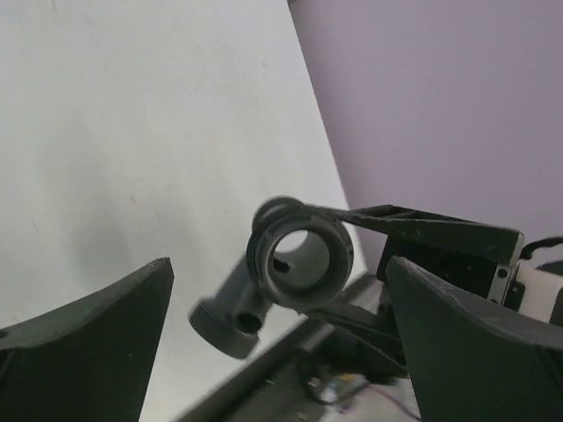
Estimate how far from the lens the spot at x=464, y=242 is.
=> The spot at x=464, y=242 sits about 23.0 centimetres away.
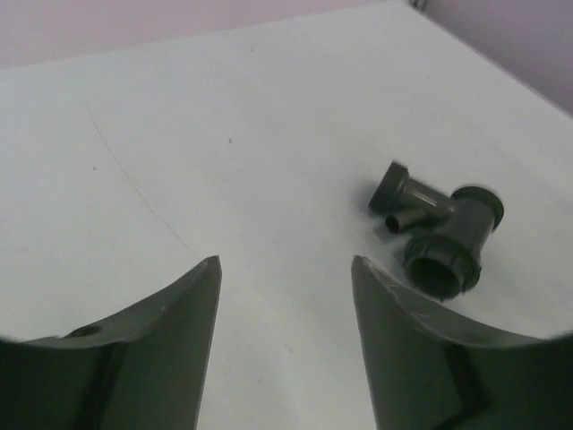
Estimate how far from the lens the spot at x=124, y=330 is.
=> The spot at x=124, y=330 sits about 7.5 centimetres away.
